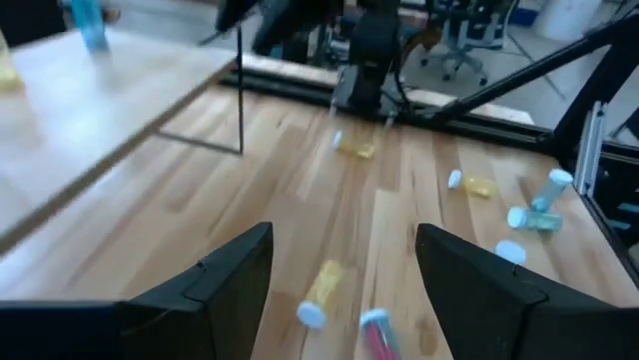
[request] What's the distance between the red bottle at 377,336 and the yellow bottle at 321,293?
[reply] 68 mm
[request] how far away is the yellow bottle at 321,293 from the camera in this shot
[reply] 319 mm
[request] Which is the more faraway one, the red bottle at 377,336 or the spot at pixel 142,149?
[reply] The spot at pixel 142,149
